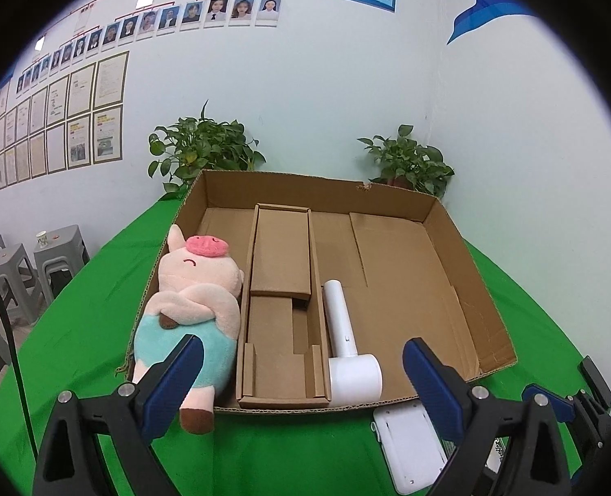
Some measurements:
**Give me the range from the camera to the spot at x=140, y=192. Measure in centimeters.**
115.8 cm

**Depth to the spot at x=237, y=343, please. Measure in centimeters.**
21.3 cm

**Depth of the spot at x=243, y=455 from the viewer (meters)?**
0.173 m

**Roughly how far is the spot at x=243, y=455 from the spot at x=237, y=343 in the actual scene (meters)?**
0.118 m

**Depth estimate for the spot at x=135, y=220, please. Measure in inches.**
24.6 in

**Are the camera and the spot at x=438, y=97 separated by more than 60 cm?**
Yes

